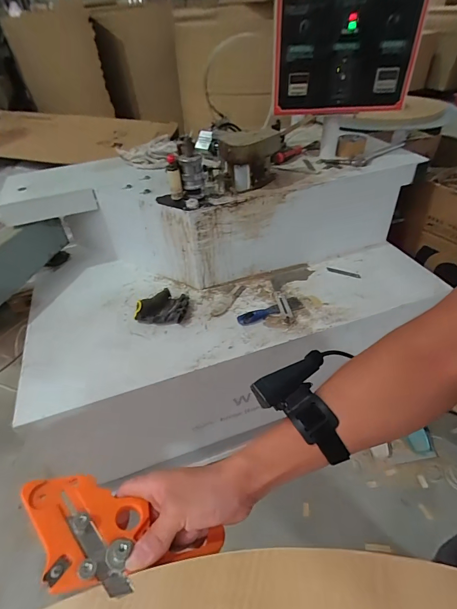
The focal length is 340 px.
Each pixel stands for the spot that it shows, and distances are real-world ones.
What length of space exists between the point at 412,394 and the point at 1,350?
164.9 centimetres

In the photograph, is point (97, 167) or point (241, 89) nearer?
point (97, 167)

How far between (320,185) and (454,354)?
0.687 meters

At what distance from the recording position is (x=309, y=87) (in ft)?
2.784

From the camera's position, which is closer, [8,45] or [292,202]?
[292,202]

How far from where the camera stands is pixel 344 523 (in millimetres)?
952

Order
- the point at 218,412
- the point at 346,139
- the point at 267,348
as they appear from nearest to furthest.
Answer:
the point at 267,348
the point at 218,412
the point at 346,139

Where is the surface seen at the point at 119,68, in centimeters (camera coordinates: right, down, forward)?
(-64.3, -139.2, 201.1)

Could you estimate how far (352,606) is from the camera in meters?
0.263

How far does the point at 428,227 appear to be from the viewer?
3.527 feet

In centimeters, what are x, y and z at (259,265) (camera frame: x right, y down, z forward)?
(8.9, -11.1, 98.3)

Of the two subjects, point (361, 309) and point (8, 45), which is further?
point (8, 45)

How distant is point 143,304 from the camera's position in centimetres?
86.0

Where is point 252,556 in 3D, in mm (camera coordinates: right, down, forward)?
(20, 213, 288)

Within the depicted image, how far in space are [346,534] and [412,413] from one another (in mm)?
841

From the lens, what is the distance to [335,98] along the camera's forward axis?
0.832m

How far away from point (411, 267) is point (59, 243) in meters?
1.058

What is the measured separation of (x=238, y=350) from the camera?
0.790 meters

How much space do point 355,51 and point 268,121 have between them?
11.57 inches

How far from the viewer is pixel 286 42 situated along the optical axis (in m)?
0.770

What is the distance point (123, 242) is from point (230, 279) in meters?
0.343

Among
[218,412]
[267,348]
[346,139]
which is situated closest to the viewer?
[267,348]

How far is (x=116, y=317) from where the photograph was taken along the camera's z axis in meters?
0.892
